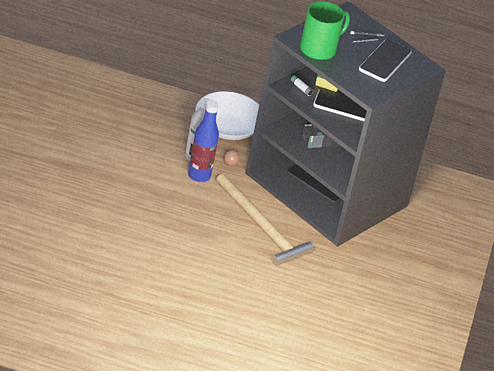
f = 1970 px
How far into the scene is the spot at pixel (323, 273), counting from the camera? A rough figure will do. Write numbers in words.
four hundred eighty centimetres
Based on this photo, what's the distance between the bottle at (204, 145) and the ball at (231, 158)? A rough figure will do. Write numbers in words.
fourteen centimetres
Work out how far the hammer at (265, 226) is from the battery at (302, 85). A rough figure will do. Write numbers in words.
thirty-six centimetres
